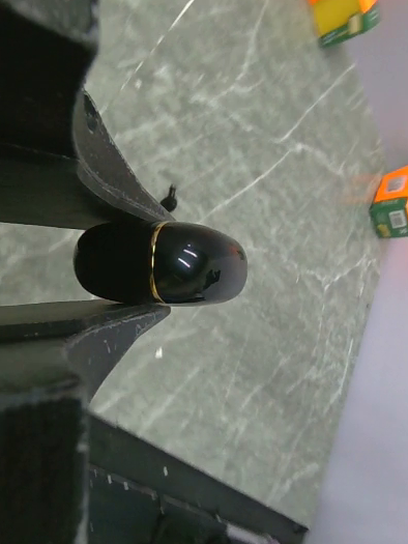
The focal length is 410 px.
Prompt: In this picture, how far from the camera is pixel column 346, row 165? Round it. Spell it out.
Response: sixty-nine centimetres

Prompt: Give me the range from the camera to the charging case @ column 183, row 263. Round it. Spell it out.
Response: eleven centimetres

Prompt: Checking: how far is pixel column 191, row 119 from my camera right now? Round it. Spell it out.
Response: forty-one centimetres

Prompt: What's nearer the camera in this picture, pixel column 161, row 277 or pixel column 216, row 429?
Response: pixel column 161, row 277

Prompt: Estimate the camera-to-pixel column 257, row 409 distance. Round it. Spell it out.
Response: fifty centimetres

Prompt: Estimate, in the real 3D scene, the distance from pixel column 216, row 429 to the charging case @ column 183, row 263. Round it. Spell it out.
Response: thirty-eight centimetres

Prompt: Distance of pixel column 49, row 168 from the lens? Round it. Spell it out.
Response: six centimetres

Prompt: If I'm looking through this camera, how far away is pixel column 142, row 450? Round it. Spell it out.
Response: thirty-seven centimetres

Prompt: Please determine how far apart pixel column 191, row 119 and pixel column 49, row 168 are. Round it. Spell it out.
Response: thirty-eight centimetres

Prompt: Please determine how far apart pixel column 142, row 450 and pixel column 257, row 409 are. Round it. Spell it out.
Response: eighteen centimetres

